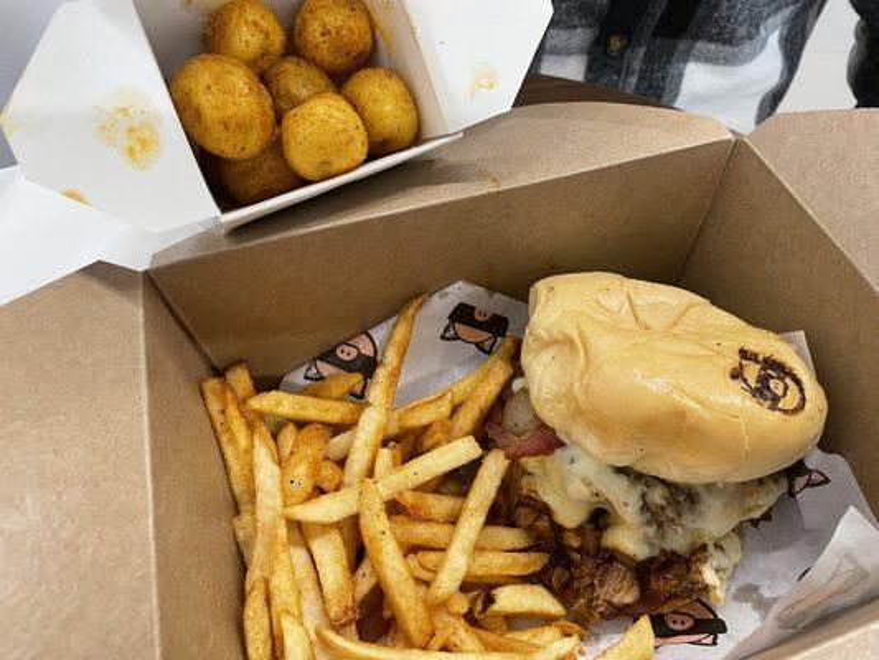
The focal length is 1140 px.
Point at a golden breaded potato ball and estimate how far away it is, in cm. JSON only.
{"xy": [223, 106], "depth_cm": 35.8}
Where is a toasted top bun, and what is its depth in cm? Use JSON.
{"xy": [667, 381], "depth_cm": 36.5}
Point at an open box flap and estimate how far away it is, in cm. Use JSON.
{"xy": [485, 167], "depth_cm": 42.3}
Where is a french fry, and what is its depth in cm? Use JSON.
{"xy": [388, 482], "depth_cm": 38.6}
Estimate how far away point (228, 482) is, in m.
0.41
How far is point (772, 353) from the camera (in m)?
0.38
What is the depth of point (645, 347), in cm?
37.4
